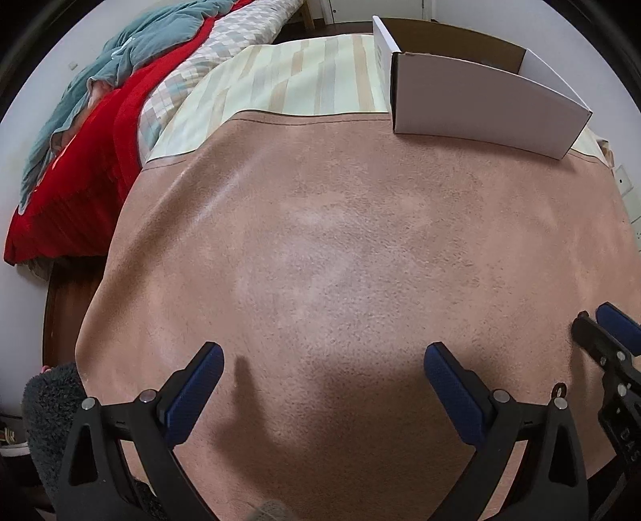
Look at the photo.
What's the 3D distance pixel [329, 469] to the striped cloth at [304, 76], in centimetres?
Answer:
~31.6cm
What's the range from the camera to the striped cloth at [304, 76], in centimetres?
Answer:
The depth is 19.0cm.
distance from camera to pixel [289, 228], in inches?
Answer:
The depth is 5.8in.
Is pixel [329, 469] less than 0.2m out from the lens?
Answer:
yes
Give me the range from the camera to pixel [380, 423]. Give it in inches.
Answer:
The camera is 4.2in from pixel [380, 423].
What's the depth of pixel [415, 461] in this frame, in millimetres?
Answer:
Looks like 95mm.
